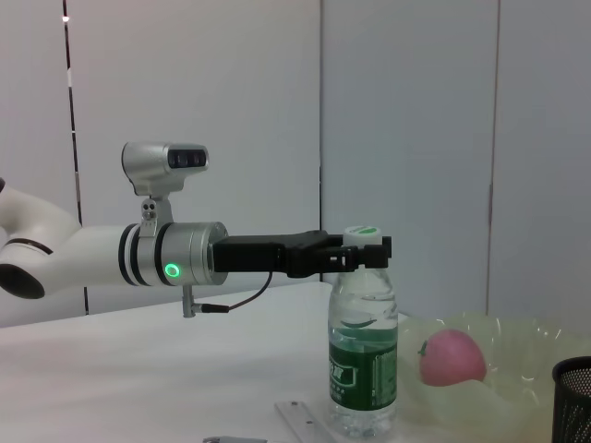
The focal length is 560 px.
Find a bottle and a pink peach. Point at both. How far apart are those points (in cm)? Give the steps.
Bottle: at (362, 368), depth ≈ 46.9 cm
Pink peach: at (453, 358), depth ≈ 55.2 cm
Gap in the image plane ≈ 9.9 cm
Depth gap = 55.2 − 46.9 = 8.3 cm
Straight-line distance = √(gap in the image plane² + depth gap²) = √(9.9² + 8.3²) = 12.9 cm
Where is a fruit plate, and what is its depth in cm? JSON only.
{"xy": [516, 389], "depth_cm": 58.3}
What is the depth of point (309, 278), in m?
1.046
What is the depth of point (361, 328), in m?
0.470
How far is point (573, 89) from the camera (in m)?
0.563
